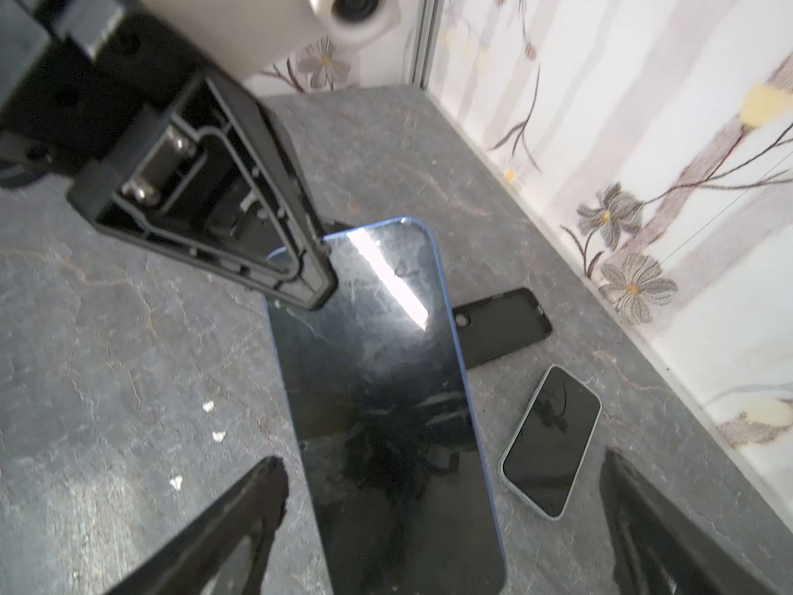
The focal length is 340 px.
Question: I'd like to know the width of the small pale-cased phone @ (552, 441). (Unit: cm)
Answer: 7.6 centimeters

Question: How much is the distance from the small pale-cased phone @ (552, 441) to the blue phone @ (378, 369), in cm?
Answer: 31.2 centimeters

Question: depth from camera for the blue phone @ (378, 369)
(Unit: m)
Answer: 0.130 meters

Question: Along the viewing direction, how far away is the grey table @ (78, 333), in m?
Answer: 0.329 meters

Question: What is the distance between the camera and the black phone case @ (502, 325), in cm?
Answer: 44.6 centimeters

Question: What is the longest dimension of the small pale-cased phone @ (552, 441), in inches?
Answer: 5.8 inches

